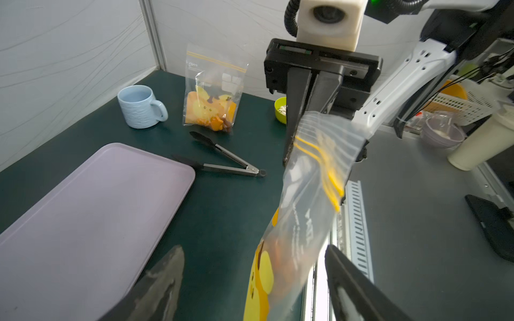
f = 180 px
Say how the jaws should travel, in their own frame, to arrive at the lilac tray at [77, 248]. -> Left: 33.0 cm, then down: 21.1 cm, then forward: 16.5 cm
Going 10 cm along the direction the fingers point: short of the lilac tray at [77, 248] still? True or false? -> True
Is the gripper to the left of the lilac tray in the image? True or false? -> False
